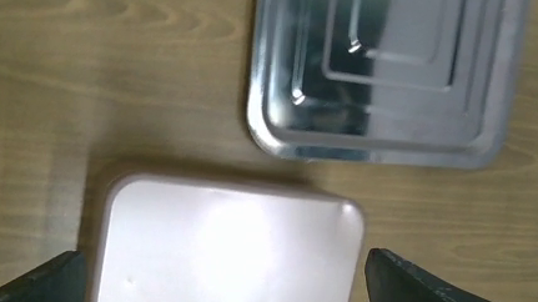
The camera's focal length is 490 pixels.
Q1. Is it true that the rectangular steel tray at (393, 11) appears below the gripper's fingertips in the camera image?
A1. no

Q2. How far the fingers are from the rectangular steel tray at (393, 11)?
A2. 31.8 centimeters

